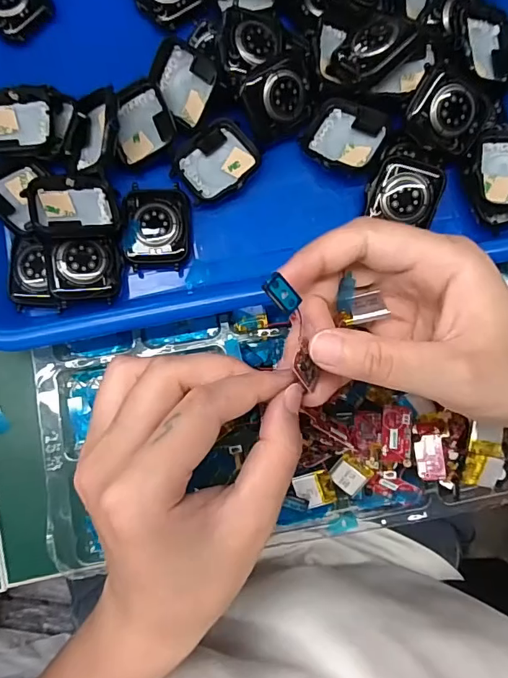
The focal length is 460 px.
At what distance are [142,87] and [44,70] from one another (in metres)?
0.060

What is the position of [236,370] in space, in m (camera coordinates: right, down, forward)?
(-0.007, 0.013, 0.188)

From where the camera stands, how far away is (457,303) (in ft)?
0.591

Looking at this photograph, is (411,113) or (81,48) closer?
(411,113)

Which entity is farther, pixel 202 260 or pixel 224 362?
pixel 202 260

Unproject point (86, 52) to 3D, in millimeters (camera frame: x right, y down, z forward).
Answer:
(-97, -165, 266)

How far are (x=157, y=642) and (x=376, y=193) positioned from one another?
236mm

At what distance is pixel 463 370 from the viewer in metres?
0.168

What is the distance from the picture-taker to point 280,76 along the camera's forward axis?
0.238 metres

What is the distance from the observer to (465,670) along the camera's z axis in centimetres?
20.6

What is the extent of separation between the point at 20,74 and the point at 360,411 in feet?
0.865

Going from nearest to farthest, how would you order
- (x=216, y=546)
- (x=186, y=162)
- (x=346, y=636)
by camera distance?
(x=216, y=546) → (x=346, y=636) → (x=186, y=162)

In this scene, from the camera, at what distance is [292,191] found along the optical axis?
263 millimetres

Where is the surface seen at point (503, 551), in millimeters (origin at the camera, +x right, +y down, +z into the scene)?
(493, 420, 907)

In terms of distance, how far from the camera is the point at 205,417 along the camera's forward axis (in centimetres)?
16.2

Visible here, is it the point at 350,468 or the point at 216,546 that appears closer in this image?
the point at 216,546

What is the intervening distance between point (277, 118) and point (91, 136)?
0.103m

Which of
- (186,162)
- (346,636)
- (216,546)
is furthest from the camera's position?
(186,162)

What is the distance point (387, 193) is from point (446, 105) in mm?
52

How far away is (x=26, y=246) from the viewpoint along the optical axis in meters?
0.242

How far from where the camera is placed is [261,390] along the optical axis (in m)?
0.176

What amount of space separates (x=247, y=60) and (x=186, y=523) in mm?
225

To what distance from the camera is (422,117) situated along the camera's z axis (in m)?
0.237
